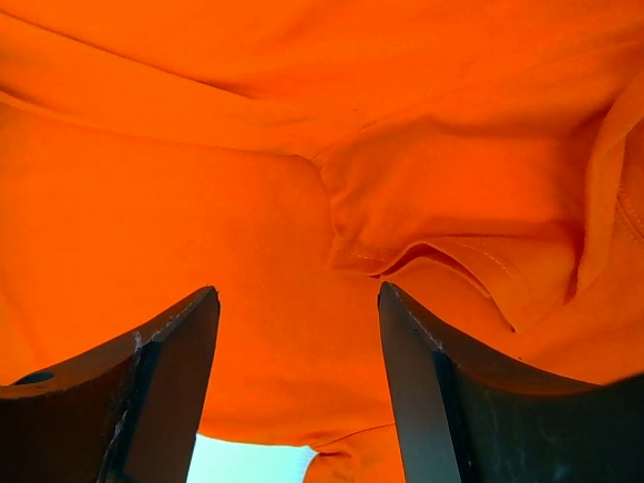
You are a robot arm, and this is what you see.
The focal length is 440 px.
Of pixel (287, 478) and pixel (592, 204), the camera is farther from pixel (287, 478).
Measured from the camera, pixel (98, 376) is 74 millimeters away.
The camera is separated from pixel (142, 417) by 84 millimeters.
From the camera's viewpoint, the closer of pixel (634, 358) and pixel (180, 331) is pixel (180, 331).
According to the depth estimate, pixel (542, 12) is 204 millimeters from the camera.
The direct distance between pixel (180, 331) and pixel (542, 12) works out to 213 millimeters.
